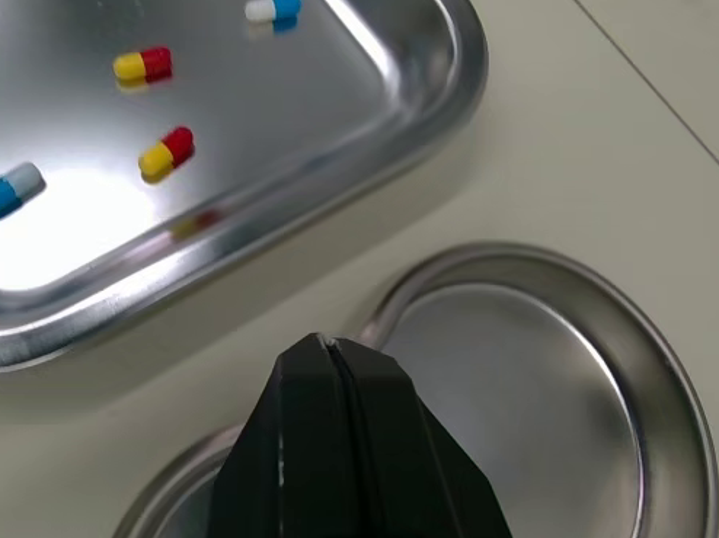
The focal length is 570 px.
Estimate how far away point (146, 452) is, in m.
0.154
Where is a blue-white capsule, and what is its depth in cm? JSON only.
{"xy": [281, 6], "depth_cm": 20.0}
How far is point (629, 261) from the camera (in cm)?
19.5
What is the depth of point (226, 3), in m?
0.202
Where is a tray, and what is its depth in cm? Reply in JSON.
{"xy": [315, 111], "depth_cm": 19.3}
